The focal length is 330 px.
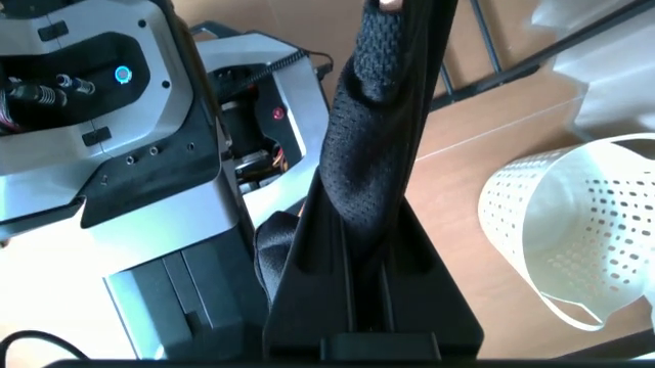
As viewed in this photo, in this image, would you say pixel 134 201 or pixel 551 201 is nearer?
pixel 134 201

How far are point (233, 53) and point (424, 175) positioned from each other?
2.295ft

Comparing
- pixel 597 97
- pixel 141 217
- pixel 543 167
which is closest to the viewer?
pixel 141 217

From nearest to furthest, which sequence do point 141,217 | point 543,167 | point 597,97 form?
point 141,217 < point 543,167 < point 597,97

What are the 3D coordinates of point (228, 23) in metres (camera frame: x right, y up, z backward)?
(-0.321, 0.528, -1.053)

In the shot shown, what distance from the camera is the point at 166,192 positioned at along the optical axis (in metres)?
0.318

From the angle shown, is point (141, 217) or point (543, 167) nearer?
point (141, 217)

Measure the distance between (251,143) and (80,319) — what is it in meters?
0.864

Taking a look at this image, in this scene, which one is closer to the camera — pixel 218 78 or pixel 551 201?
pixel 218 78

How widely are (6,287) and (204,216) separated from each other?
127.7 centimetres

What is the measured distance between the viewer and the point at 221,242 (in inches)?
12.68

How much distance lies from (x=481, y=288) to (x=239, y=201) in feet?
3.566

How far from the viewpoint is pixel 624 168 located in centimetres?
85.1

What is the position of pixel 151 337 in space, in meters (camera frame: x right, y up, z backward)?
(-0.177, -0.154, -0.325)

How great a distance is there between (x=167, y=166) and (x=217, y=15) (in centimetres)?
91.4

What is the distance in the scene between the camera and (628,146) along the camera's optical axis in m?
0.795

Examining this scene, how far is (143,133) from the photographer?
317 millimetres

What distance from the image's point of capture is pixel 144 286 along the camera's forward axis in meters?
0.321

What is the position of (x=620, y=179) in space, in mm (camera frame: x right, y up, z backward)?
(802, 16, -887)

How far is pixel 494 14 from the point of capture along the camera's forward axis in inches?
40.92

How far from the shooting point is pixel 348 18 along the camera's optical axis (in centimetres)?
103.9

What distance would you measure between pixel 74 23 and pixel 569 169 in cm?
123.3

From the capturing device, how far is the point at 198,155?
33.3 cm
